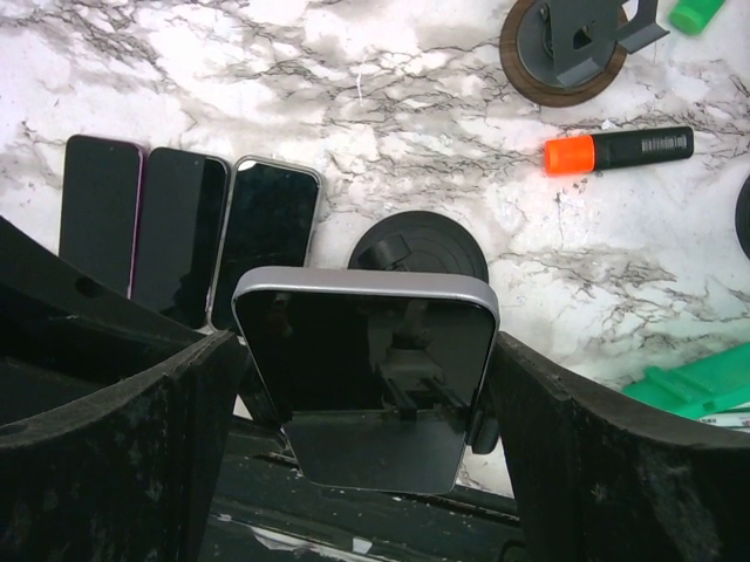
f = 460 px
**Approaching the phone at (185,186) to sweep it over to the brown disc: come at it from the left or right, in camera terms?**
Left

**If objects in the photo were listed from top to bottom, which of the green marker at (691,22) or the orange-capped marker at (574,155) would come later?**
The orange-capped marker

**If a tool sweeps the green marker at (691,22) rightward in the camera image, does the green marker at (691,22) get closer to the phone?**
No

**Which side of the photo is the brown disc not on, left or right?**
Left

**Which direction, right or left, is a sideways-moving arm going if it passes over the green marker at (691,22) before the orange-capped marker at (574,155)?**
Left

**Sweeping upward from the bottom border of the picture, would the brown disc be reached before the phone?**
No

